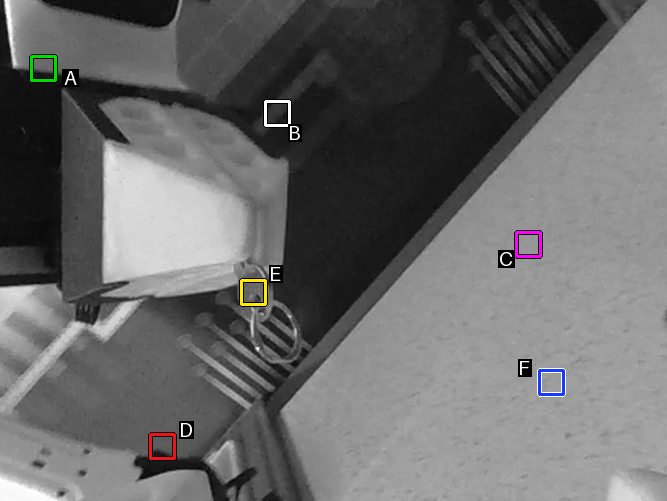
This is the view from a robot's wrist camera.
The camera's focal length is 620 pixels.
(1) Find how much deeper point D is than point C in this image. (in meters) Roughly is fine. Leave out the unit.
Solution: 0.23
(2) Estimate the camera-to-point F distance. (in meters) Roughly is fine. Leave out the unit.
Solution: 0.43
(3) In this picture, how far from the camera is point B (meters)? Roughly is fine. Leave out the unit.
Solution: 0.77
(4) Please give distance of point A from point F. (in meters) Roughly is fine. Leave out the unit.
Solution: 0.37
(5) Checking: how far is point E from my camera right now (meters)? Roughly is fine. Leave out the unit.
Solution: 0.16
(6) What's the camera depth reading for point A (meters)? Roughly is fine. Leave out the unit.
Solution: 0.20
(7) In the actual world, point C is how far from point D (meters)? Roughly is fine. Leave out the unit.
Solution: 0.54
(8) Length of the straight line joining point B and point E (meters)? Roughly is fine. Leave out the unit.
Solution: 0.64
